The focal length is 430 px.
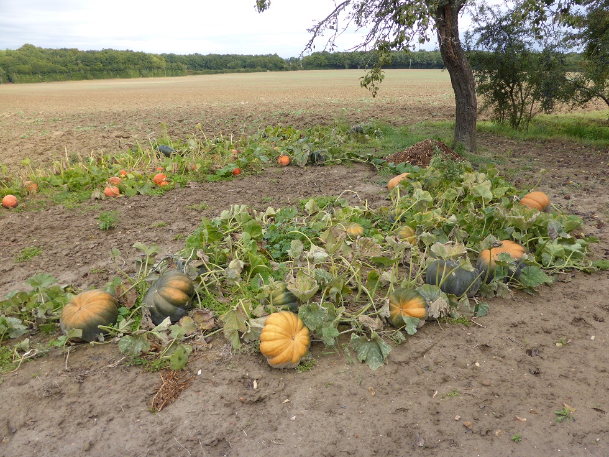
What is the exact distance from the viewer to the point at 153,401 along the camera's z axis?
286cm

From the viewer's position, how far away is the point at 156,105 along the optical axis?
17922 mm

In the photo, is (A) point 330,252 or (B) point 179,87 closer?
(A) point 330,252

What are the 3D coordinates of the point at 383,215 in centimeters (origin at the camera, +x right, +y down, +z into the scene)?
(95, -16, 522)

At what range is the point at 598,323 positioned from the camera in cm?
354

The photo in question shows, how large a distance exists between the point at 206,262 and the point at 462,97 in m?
6.82

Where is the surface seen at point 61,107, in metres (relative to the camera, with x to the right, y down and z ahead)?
(-10.11, -5.02, 17.91)

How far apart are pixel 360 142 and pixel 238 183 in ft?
12.0

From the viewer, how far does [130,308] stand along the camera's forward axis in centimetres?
376

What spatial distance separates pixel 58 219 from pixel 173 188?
1728 millimetres

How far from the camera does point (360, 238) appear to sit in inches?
160

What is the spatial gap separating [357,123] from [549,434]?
9838 millimetres

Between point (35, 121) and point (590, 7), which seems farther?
point (35, 121)

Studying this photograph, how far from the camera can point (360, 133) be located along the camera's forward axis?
9.91 metres

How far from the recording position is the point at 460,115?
8.75 metres

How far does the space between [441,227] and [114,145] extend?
25.5ft

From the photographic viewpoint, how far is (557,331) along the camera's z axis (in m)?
3.46

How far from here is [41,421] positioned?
2.76 m

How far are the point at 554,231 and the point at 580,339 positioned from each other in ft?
4.84

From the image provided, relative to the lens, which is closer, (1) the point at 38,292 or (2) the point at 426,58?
(1) the point at 38,292

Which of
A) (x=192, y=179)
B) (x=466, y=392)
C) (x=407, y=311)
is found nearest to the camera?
(x=466, y=392)

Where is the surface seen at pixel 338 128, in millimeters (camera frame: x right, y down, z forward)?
(809, -2388, 10258)

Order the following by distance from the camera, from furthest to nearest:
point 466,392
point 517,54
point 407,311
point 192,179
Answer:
point 517,54 > point 192,179 > point 407,311 > point 466,392
